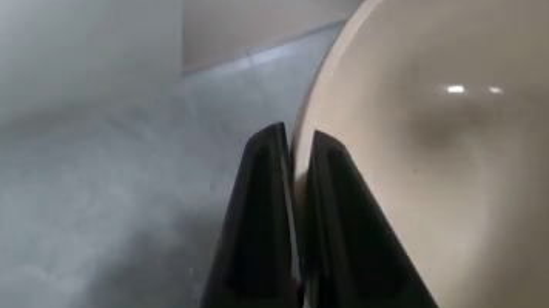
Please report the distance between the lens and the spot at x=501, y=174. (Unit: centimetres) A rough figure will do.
about 18 cm
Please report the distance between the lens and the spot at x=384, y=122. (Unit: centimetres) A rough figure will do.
about 17 cm
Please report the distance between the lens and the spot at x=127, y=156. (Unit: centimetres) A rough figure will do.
about 68 cm
